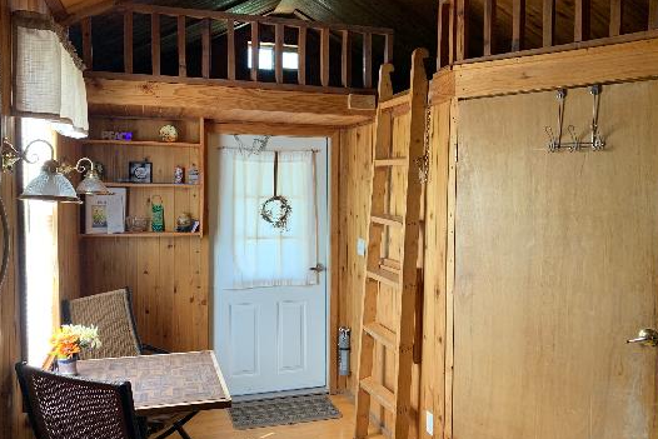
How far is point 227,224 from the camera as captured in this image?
439 centimetres

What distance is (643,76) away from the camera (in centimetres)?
236

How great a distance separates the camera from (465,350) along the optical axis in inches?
117

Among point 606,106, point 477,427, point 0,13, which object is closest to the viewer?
point 0,13

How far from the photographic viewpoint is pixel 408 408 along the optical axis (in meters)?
3.27

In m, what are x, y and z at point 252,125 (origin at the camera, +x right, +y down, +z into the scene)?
(-0.56, -0.69, 4.36)

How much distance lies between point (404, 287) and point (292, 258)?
1483 mm

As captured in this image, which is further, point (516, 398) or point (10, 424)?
point (516, 398)

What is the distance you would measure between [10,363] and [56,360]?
520 mm

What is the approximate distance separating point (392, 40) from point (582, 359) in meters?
2.40

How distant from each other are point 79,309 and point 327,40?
7.34 feet

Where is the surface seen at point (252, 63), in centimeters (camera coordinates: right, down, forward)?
(-47, -96, 367)

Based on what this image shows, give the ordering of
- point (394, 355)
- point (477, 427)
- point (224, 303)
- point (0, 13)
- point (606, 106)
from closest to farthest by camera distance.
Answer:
point (0, 13)
point (606, 106)
point (477, 427)
point (394, 355)
point (224, 303)

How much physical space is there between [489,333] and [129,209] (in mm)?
2583

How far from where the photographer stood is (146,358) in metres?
2.92

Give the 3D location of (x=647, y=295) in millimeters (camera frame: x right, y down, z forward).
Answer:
(1269, 304, 2369)

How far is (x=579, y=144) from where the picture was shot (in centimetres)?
257

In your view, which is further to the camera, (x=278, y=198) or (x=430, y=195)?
(x=278, y=198)

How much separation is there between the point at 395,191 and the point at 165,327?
6.38 feet

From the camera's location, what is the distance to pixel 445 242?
122 inches

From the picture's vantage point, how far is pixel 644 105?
237 cm

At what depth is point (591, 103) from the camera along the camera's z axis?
2.52m
